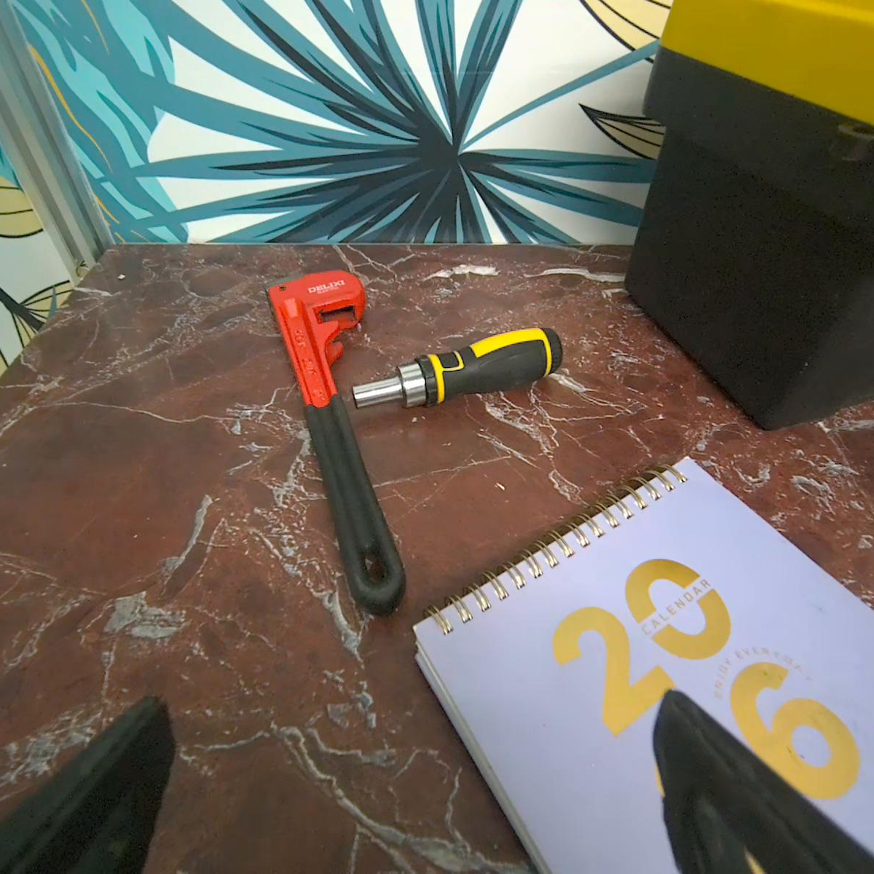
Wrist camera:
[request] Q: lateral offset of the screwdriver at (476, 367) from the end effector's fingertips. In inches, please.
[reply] right by 1.4 inches
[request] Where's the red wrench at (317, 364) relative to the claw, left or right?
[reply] left
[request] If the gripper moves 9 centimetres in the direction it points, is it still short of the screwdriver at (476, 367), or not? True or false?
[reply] true
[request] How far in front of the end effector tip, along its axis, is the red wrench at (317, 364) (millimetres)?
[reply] around 195 millimetres
